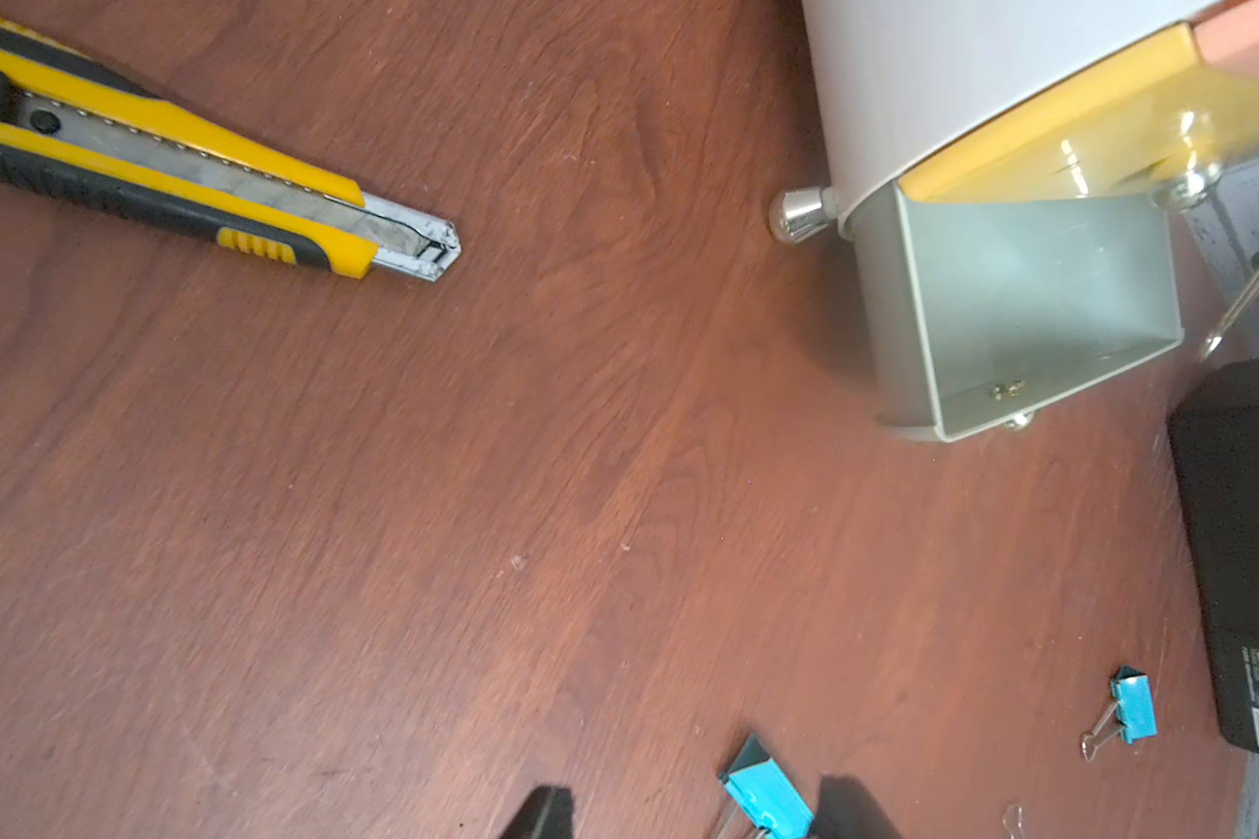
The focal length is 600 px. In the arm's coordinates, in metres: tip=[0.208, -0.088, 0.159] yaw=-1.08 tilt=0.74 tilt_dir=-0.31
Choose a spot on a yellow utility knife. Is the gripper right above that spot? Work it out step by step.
Yellow utility knife: pixel (177, 178)
Spot straight below the gripper: (481, 614)
Offset right in the picture ~ -0.084 m
Offset up in the picture ~ 0.124 m
Picture right, in the arm's axes = (cos(yaw), sin(yaw)) = (cos(-1.08), sin(-1.08)) = (0.471, -0.882)
Picture up, in the arm's axes = (-sin(yaw), cos(yaw)) = (0.882, 0.471)
Move = offset right * picture right + offset up * picture up = -0.084 * (0.471, -0.882) + 0.124 * (0.882, 0.471) = (0.070, 0.132) m
Target = tip + move = (0.208, -0.088) + (0.070, 0.132) = (0.278, 0.044) m
Distance to move = sqrt(0.070**2 + 0.132**2) = 0.149 m
Lined up (within 0.02 m)? 0.149 >= 0.02, so no
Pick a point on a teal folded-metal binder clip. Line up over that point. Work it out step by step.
Teal folded-metal binder clip: pixel (757, 786)
Spot straight below the gripper: (481, 614)
Offset right in the picture ~ 0.119 m
Offset up in the picture ~ -0.086 m
Picture right, in the arm's axes = (cos(yaw), sin(yaw)) = (cos(-1.08), sin(-1.08)) = (0.471, -0.882)
Picture up, in the arm's axes = (-sin(yaw), cos(yaw)) = (0.882, 0.471)
Move = offset right * picture right + offset up * picture up = 0.119 * (0.471, -0.882) + (-0.086) * (0.882, 0.471) = (-0.020, -0.145) m
Target = tip + move = (0.208, -0.088) + (-0.020, -0.145) = (0.188, -0.233) m
Distance to move = sqrt((-0.020)**2 + (-0.145)**2) = 0.146 m
Lined up to begin with (within 0.02 m)? 0.146 >= 0.02, so no
